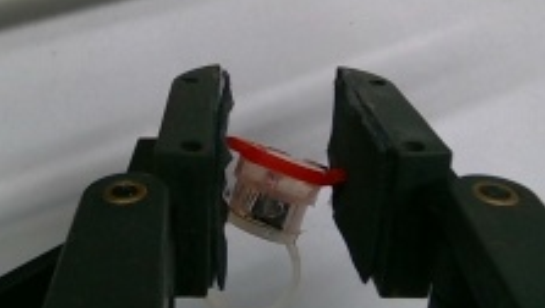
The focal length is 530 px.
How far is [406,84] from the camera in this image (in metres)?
0.17

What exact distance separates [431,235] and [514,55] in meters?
0.13

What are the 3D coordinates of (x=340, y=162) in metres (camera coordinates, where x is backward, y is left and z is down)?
(-0.102, -0.013, 0.001)

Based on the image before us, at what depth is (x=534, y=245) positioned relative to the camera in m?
0.07

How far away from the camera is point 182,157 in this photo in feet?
0.26

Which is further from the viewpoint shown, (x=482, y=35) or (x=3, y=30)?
(x=482, y=35)

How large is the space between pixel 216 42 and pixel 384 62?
0.05 m

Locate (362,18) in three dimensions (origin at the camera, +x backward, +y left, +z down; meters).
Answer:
(-0.175, -0.030, -0.045)

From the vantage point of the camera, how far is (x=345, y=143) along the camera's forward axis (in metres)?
0.10

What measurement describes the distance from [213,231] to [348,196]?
27 mm

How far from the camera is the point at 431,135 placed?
0.278 feet

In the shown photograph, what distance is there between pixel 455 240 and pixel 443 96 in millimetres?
107

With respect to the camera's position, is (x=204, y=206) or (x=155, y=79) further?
(x=155, y=79)

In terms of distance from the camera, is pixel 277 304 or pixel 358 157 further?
pixel 277 304

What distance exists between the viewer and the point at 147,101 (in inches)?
5.74

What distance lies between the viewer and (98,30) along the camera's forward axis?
0.15 metres

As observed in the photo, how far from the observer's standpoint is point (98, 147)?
0.14 metres
